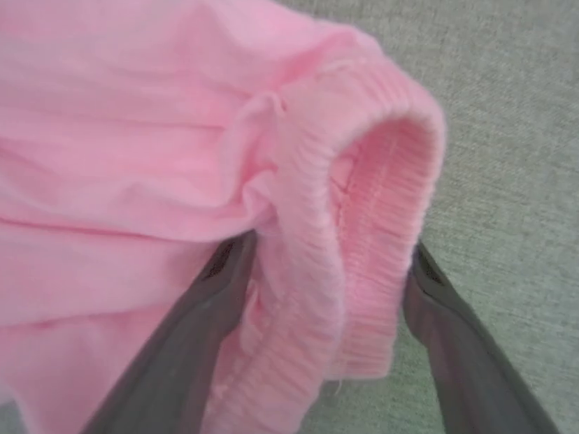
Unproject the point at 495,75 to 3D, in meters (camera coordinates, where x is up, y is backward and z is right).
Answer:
(0.040, -0.094, 0.059)

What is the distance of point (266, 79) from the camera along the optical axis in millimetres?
97

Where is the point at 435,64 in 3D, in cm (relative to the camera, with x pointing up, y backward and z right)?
(4.4, -9.6, 4.2)

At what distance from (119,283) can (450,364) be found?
9.0 centimetres

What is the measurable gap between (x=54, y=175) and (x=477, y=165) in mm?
125

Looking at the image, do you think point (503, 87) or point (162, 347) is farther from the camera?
point (503, 87)

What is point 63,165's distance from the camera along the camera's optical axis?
0.107 metres

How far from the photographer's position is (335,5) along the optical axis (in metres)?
0.098

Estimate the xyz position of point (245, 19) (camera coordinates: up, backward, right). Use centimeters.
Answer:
(5.6, -9.6, -1.2)

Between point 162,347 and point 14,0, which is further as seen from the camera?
point 14,0

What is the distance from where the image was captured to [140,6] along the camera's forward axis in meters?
0.102

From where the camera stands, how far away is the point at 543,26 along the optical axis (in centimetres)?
9.2

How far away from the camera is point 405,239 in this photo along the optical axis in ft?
0.290

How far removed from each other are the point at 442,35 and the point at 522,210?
2.16 inches

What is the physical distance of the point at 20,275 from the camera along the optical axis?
108mm

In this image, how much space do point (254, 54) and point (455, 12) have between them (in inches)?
2.34

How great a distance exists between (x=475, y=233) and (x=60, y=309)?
0.123 metres

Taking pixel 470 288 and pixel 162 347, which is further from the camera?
pixel 470 288

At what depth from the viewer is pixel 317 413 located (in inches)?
4.05

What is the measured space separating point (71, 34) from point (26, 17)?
0.016m

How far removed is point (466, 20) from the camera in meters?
0.095
